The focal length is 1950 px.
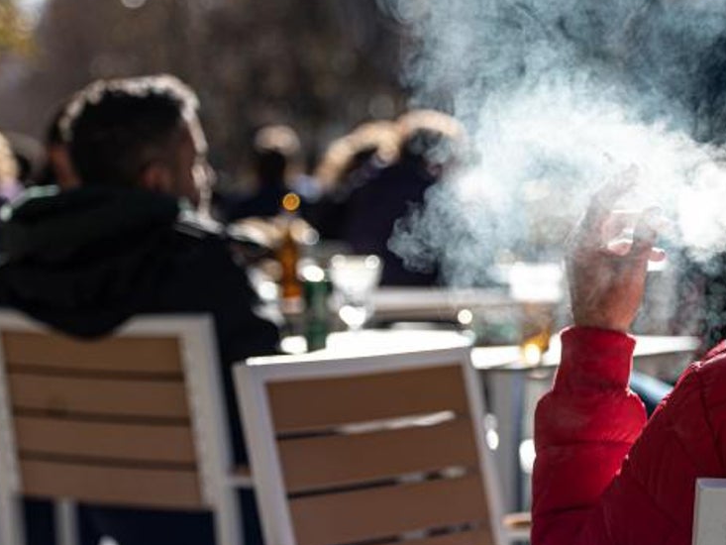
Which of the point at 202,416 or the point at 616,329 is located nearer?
the point at 616,329

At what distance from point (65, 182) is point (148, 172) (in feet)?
6.14

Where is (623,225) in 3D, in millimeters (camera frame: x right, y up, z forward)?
(311, 56, 2313)

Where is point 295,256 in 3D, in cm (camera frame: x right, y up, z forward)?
(-20, 5, 588)

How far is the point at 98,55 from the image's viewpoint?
206ft

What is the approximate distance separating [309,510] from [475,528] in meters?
0.37

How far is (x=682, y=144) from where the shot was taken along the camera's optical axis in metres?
2.80

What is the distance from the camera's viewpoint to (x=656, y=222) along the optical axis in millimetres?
2300

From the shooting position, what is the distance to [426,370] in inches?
136

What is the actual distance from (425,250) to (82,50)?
58.7m

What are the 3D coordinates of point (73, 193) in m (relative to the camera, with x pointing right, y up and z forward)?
(-0.62, 0.17, 4.22)

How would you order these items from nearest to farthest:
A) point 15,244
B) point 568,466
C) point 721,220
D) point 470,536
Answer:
point 568,466
point 721,220
point 470,536
point 15,244

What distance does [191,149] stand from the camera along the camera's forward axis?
4491mm

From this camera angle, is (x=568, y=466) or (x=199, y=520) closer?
(x=568, y=466)

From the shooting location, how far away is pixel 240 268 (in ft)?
13.6

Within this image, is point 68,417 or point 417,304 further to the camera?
point 417,304

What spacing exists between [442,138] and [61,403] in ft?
10.9

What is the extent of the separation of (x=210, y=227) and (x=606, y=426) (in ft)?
6.71

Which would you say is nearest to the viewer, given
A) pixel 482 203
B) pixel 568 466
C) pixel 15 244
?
pixel 568 466

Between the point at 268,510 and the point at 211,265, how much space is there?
3.52ft

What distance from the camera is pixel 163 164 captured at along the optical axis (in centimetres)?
443

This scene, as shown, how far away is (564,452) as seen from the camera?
2.23 m

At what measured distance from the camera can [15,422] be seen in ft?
13.4
